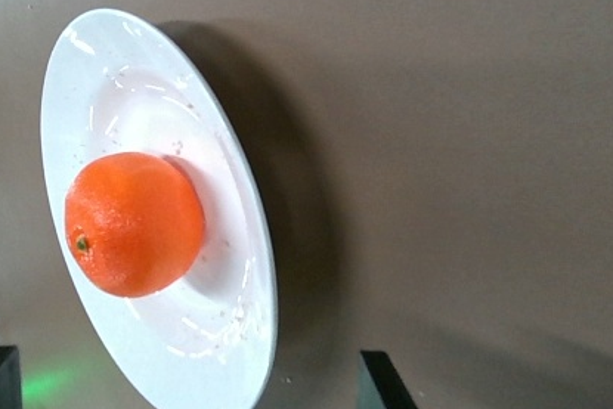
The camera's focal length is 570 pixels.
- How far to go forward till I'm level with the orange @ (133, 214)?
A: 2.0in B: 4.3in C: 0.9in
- B
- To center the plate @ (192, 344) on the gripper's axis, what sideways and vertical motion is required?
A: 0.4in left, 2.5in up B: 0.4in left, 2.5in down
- B
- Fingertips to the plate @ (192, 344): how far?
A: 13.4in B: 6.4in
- B
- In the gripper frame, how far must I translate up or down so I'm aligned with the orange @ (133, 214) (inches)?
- 0.8in up.
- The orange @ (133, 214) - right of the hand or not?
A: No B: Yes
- A
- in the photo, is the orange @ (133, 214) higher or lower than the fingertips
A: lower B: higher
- B
